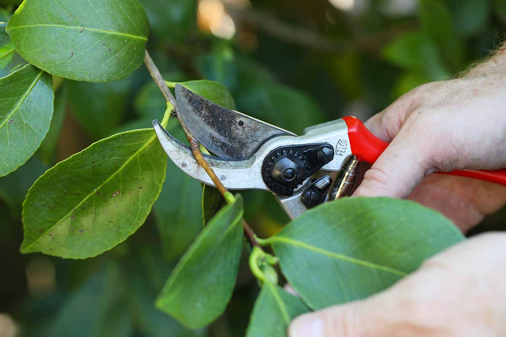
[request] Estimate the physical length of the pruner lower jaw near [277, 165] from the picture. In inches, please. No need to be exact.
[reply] 4 inches
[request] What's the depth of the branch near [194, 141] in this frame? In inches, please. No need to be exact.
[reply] 14 inches
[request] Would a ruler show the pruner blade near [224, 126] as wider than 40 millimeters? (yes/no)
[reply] No
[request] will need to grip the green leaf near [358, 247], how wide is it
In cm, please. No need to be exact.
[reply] 4 centimeters
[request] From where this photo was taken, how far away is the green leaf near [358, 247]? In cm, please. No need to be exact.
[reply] 31 centimeters
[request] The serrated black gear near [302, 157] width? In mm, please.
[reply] 20 millimeters
